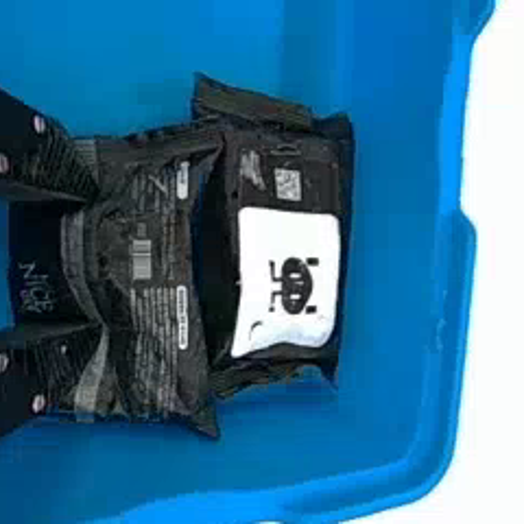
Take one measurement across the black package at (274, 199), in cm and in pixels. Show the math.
Physical span ≈ 12.7 cm
Opposite edges: (272, 99), (280, 378)
Span in the image = √((280 - 272)² + (378 - 99)²) = 279 px
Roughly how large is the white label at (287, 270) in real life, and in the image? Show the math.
Physical span ≈ 5.7 cm
Opposite edges: (284, 342), (290, 213)
Span in the image = √((290 - 284)² + (342 - 213)²) = 129 px
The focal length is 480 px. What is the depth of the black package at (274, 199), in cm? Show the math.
Depth = focal length × physical span / span in the image = 480 × 12.7 / 279 = 21.8 cm
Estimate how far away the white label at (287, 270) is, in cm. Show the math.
Depth = focal length × physical span / span in the image = 480 × 5.7 / 129 = 21.2 cm
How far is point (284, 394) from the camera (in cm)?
24.9
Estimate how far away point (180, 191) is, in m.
0.18
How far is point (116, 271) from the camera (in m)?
0.17
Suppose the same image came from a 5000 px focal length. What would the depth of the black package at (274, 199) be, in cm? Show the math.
Depth = focal length × physical span / span in the image = 5000 × 12.7 / 279 = 227.6 cm
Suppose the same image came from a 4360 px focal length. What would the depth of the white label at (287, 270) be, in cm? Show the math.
Depth = focal length × physical span / span in the image = 4360 × 5.7 / 129 = 192.7 cm
